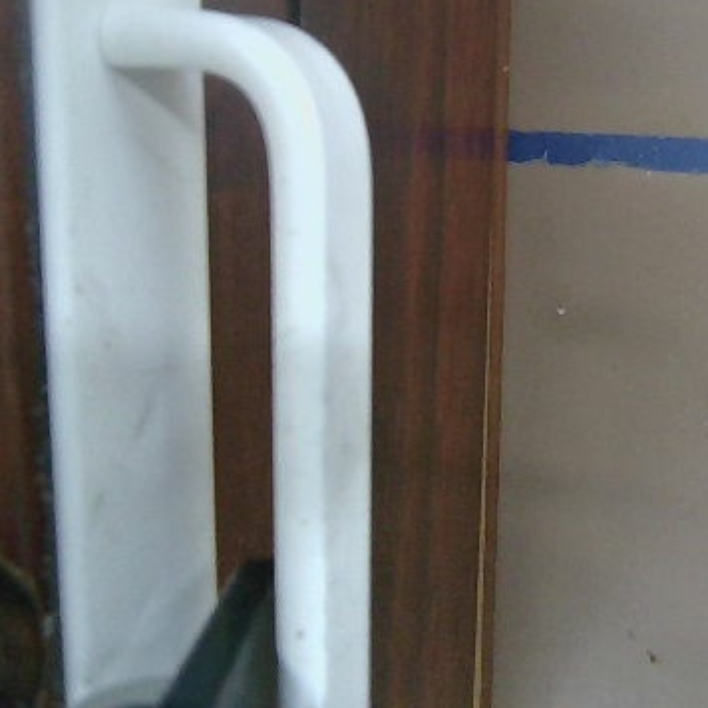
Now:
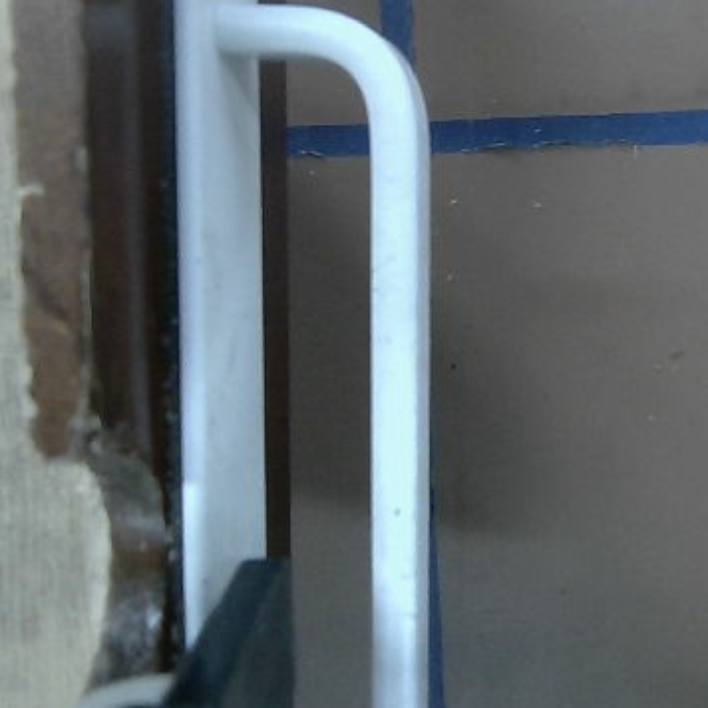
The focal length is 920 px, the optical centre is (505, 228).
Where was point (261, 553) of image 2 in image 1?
on the gripper
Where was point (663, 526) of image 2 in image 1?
out of view
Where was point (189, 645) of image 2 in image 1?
on the gripper
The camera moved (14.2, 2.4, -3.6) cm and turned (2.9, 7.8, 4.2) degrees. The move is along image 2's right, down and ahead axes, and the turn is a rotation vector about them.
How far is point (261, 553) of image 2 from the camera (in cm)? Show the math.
Same point in image 1: it moves with the camera, so can't triangulate
Estimated depth ≈ 14.6 cm
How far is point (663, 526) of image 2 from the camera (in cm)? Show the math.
Same point in image 1: out of view, so can't triangulate
Estimated depth ≈ 27.1 cm
